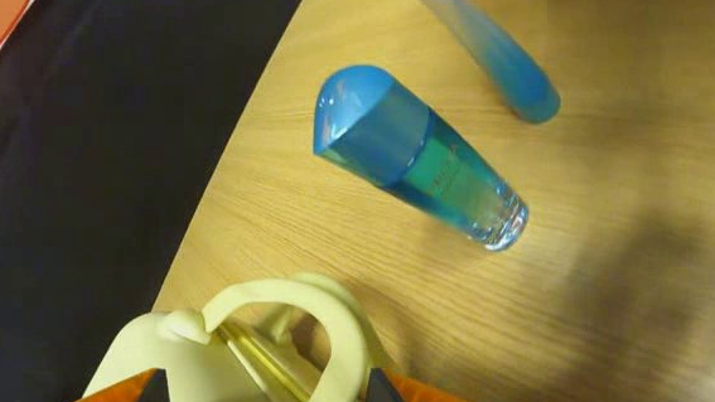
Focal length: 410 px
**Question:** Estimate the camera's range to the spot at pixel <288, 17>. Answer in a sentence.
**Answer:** Relative to the camera, the spot at pixel <288, 17> sits at a depth of 678 mm.

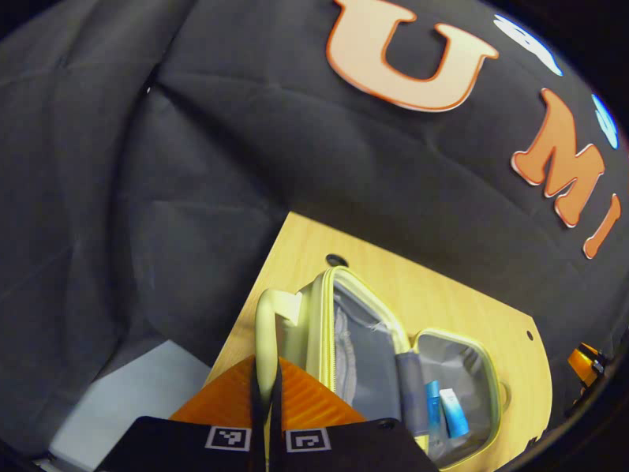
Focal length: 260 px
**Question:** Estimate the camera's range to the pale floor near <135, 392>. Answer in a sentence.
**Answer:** Relative to the camera, the pale floor near <135, 392> sits at a depth of 588 mm.

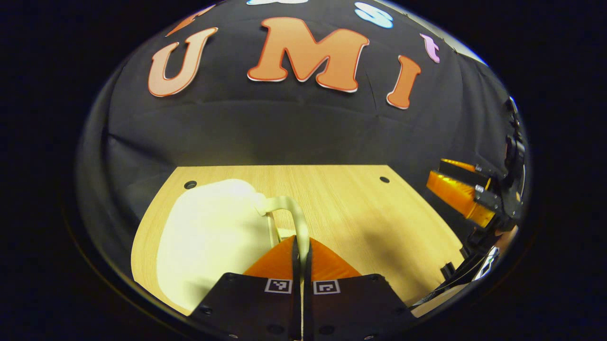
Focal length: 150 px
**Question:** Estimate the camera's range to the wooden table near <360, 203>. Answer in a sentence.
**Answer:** Relative to the camera, the wooden table near <360, 203> sits at a depth of 523 mm.

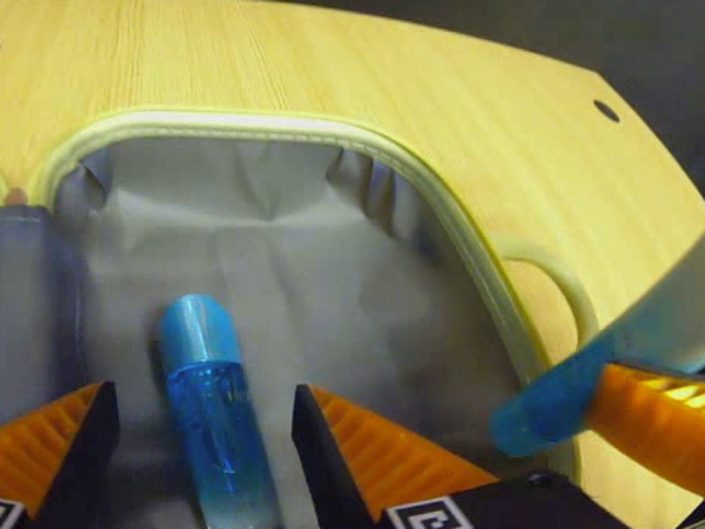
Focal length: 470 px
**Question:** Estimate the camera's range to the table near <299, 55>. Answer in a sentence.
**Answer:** Relative to the camera, the table near <299, 55> sits at a depth of 429 mm.

